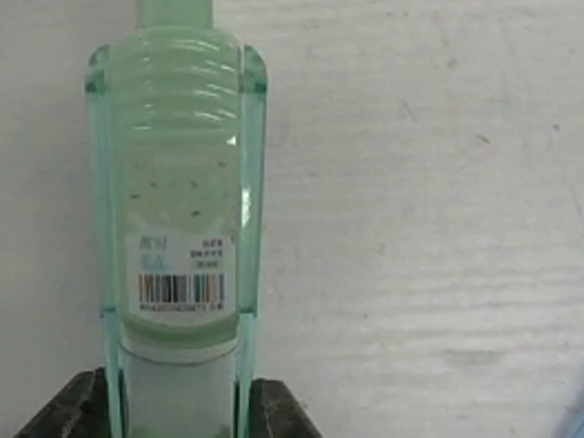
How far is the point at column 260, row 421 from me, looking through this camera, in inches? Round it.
5 inches
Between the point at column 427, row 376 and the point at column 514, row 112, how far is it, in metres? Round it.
0.06 metres
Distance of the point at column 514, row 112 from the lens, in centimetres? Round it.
17 centimetres
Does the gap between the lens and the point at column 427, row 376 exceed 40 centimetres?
no
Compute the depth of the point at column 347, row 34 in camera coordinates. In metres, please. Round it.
0.17 metres
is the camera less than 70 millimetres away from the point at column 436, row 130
no
